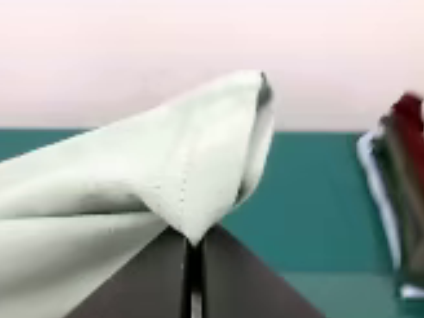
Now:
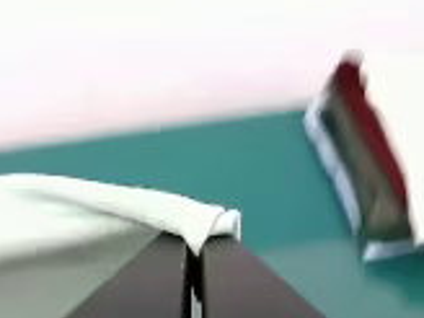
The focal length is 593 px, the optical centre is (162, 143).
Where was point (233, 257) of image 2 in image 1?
on the gripper
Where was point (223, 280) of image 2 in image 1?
on the gripper
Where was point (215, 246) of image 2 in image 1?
on the gripper
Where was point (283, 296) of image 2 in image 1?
on the gripper
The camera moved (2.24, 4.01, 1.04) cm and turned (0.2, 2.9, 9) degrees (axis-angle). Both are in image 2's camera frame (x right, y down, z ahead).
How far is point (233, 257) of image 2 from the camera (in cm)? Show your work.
In image 1: it moves with the camera, so can't triangulate
Depth by eye ≈ 13.3 cm
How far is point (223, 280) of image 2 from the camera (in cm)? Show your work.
In image 1: it moves with the camera, so can't triangulate
Depth by eye ≈ 12.1 cm
